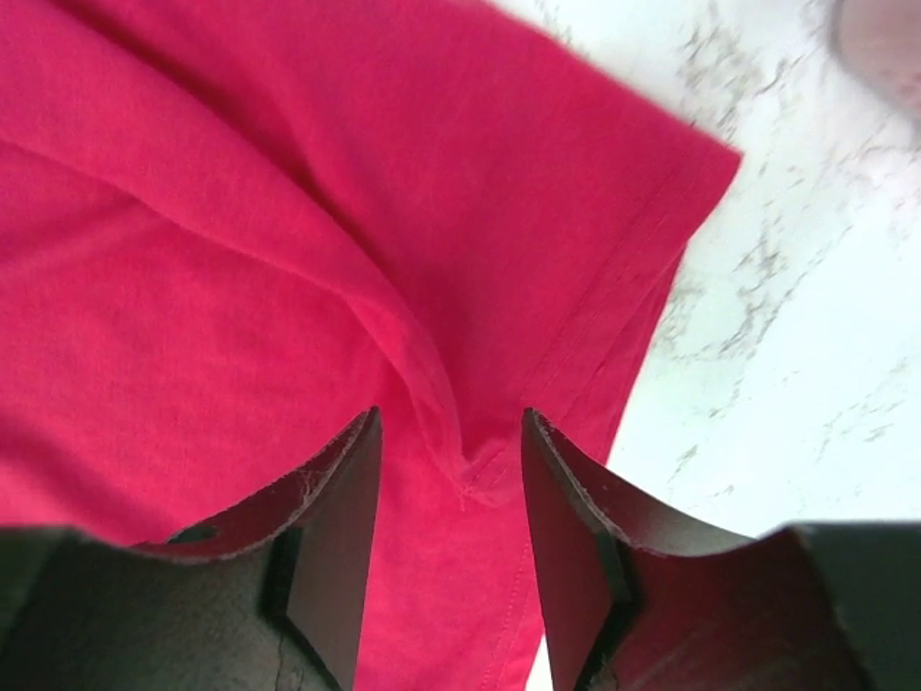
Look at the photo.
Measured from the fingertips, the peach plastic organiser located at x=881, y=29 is 17.9 centimetres away.
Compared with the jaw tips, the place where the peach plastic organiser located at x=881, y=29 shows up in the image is higher.
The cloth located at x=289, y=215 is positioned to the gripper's left.
